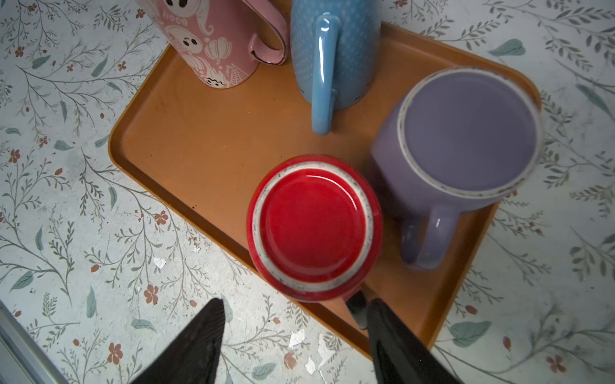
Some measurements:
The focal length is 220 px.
Query: What translation, sideways and vertical only, points the jaws at the pink mug located at x=208, y=28, in millimeters?
Result: 72 mm left / 118 mm up.
Query: Would the pink mug located at x=208, y=28 remain out ahead of the end effector after it moves 120 mm forward? Yes or no?
Result: Yes.
Query: Moving forward 100 mm along where it's aimed, does the hand stay short of the tray located at x=186, y=125? Yes or no?
Result: Yes.
Query: What would it take, sideways and vertically, for the arm to point at the tray located at x=186, y=125, in millimeters?
Result: 124 mm left / 34 mm up.
